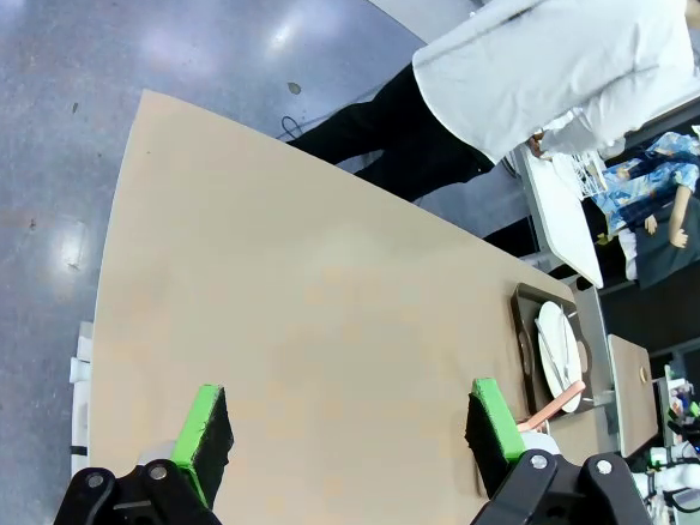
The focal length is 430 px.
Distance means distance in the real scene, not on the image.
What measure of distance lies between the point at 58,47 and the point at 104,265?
140.7cm

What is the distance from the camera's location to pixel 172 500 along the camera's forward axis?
0.08m

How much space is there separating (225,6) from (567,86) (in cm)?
173.2

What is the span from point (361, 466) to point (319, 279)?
0.22 m

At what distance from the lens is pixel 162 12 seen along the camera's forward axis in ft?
5.05

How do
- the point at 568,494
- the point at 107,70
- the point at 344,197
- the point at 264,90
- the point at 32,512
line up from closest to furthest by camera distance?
the point at 568,494
the point at 344,197
the point at 32,512
the point at 107,70
the point at 264,90

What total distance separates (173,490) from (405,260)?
1.832 feet

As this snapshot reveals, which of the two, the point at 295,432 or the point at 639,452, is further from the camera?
the point at 639,452

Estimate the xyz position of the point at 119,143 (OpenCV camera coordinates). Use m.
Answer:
(-0.753, -0.395, 1.254)

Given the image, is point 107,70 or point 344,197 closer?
point 344,197

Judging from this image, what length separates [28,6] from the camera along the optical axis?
1.10 meters

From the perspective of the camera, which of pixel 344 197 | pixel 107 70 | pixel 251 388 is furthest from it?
pixel 107 70

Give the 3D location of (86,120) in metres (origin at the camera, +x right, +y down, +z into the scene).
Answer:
(-0.856, -0.470, 1.192)

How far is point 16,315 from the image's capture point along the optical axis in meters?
0.89

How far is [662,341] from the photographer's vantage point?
3303 millimetres

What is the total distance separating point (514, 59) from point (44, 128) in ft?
4.34

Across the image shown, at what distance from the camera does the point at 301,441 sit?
405 mm

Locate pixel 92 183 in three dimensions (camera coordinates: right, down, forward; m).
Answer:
(-0.781, -0.244, 1.155)

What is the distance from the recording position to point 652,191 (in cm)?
162.3

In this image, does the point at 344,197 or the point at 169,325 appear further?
the point at 344,197

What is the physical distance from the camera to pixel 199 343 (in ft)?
1.22

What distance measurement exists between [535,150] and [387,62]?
1.70 meters

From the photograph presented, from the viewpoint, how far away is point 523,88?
0.81 meters
